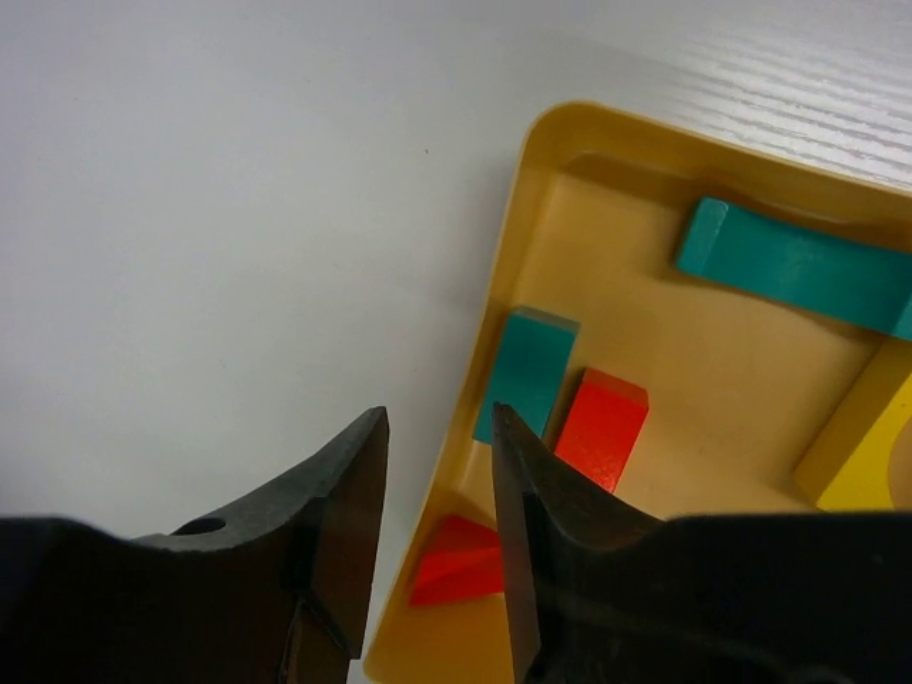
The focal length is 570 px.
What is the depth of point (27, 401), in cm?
30.6
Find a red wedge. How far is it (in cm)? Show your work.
Pixel: (456, 559)
Opposite edges: (455, 515), (455, 603)
Size in pixels = 603 - 515 = 88 px
True size ≈ 3.4 cm
Distance = focal length · true size / size in pixels = 570 · 3.4 / 88 = 22.0 cm
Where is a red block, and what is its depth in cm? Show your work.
Pixel: (603, 428)
Opposite edges: (566, 414), (634, 443)
Size in pixels = √((634 - 566)² + (443 - 414)²) = 74 px
True size ≈ 2.6 cm
Distance = focal length · true size / size in pixels = 570 · 2.6 / 74 = 20.0 cm
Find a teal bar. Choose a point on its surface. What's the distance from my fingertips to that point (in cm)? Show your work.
Where the fingertips would meet: pixel (439, 419), depth ≈ 14.9 cm
Teal bar: pixel (790, 262), depth ≈ 18.1 cm
Ahead = object depth - fingertip depth = 18.1 - 14.9 = 3.2 cm
Right of the fingertips ≈ 11.3 cm
Down from the fingertips ≈ -4.6 cm
Total distance = √(ahead² + right² + down²) = √(3.2² + 11.3² + (-4.6)²) = 12.6 cm
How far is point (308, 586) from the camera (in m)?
0.070
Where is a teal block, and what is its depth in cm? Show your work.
Pixel: (527, 375)
Opposite edges: (490, 371), (558, 391)
Size in pixels = √((558 - 490)² + (391 - 371)²) = 71 px
True size ≈ 2.6 cm
Distance = focal length · true size / size in pixels = 570 · 2.6 / 71 = 20.9 cm
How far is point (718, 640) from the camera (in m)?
0.029
